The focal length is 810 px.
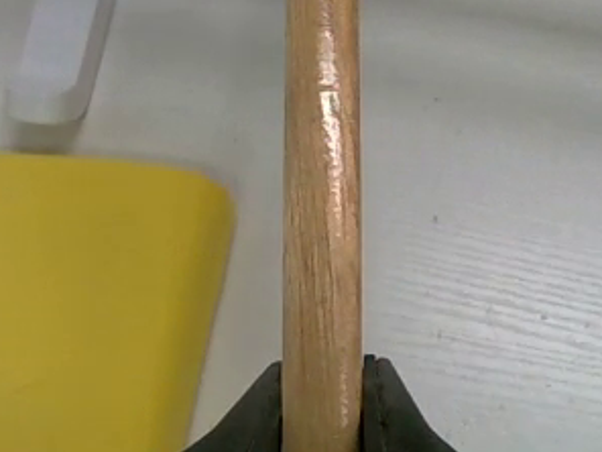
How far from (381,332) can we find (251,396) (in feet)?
0.71

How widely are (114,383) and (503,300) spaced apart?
0.16 meters

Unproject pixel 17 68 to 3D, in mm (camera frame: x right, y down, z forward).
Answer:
(-128, -71, 378)

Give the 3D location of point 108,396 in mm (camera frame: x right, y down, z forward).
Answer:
(-73, 65, 307)

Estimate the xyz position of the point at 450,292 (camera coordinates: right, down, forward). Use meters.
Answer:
(0.064, 0.028, 0.338)

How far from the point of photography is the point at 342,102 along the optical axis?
0.395 ft

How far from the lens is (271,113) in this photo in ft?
1.24

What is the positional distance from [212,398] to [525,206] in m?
0.16

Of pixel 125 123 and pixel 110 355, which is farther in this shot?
pixel 125 123

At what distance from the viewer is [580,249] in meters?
0.34

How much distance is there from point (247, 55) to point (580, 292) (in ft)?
0.62

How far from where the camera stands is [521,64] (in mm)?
373

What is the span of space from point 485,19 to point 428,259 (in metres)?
0.12

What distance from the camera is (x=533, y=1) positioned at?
38.4cm

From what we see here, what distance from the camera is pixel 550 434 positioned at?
12.30 inches

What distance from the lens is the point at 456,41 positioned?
38.1cm

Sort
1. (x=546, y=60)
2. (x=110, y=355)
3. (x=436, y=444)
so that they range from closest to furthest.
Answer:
(x=436, y=444) → (x=110, y=355) → (x=546, y=60)

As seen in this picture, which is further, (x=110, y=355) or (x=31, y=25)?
(x=31, y=25)

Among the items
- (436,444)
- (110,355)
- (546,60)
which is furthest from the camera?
(546,60)

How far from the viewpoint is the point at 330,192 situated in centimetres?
11.7

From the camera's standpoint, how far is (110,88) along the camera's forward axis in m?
0.39

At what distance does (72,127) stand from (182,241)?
10.0 cm

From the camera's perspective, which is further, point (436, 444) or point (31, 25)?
point (31, 25)
